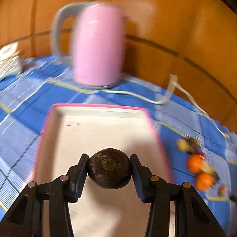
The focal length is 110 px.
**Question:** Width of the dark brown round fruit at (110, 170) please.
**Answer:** 3.9 centimetres

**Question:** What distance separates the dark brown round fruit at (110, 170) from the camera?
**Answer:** 8.9 centimetres

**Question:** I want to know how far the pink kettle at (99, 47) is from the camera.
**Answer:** 20.7 centimetres

